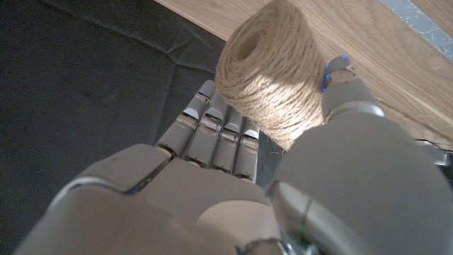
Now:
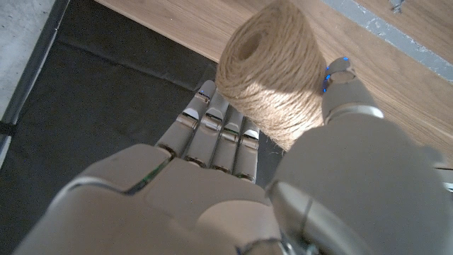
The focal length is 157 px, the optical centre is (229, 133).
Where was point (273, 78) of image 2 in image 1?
moved
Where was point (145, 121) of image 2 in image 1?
[114, 84]
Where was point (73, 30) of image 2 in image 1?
out of view
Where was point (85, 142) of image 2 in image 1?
[47, 104]
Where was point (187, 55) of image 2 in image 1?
[158, 12]
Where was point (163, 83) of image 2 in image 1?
[132, 42]
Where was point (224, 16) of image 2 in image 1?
out of view
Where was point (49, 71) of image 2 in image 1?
out of view
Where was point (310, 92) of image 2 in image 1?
moved
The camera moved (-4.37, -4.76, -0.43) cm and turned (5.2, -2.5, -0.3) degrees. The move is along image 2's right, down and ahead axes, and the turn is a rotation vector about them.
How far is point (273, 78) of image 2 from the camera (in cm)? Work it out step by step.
Match in image 1: it moved, so can't triangulate
Depth by eye ≈ 9.0 cm
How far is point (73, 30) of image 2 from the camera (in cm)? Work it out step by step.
Match in image 1: out of view, so can't triangulate
Depth by eye ≈ 38.6 cm
